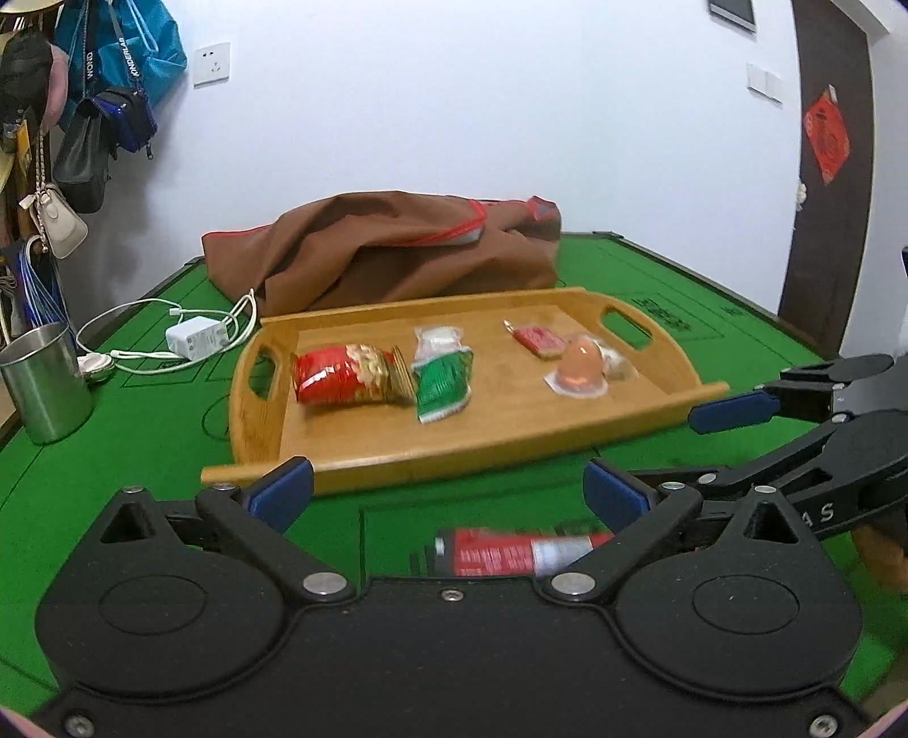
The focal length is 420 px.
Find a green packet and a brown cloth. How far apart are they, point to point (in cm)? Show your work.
Green packet: at (442, 393), depth ≈ 29.7 cm
Brown cloth: at (357, 247), depth ≈ 40.6 cm
Offset across the image ≈ 16.1 cm
Depth offset = 40.6 - 29.7 = 10.9 cm
Distance = √(offset across the image² + depth offset²) = √(16.1² + 10.9²) = 19.4 cm
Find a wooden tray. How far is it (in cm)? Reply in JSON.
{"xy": [446, 444], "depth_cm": 24.2}
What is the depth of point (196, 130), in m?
0.708
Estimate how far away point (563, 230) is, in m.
0.953
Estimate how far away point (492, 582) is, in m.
0.062
